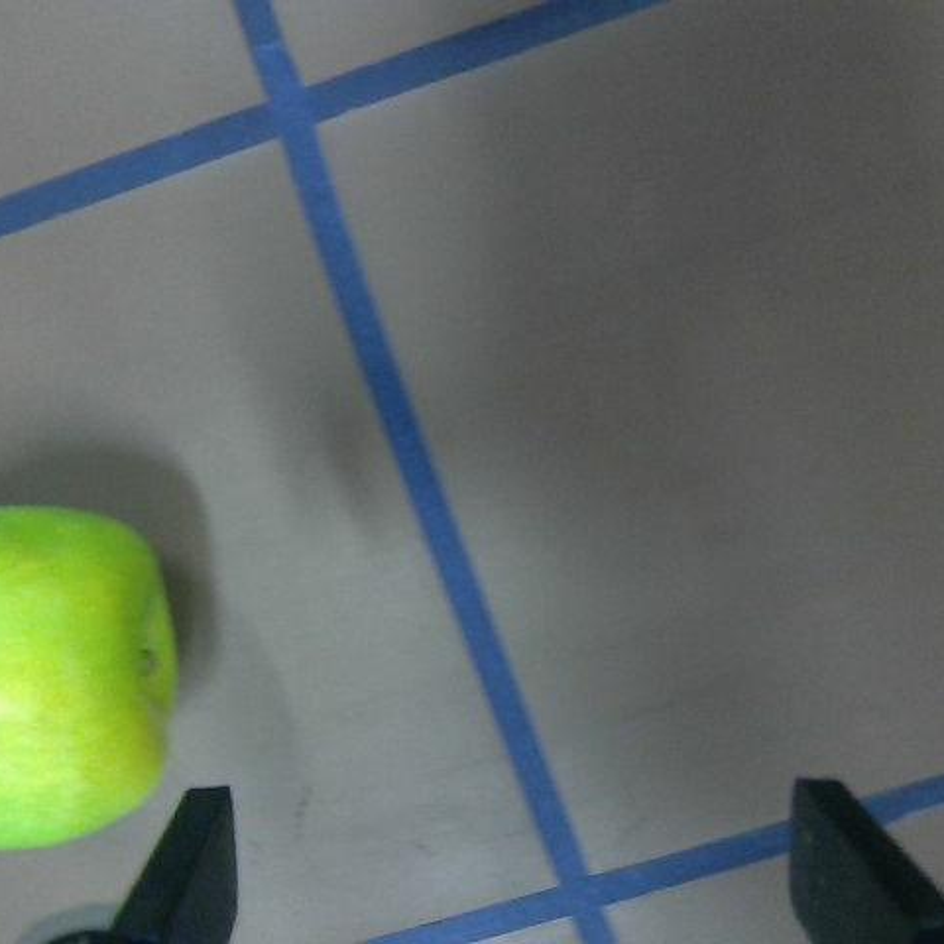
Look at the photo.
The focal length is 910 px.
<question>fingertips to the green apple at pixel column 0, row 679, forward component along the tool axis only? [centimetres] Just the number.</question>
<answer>4.0</answer>
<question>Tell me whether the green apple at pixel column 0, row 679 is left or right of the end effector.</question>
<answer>left</answer>
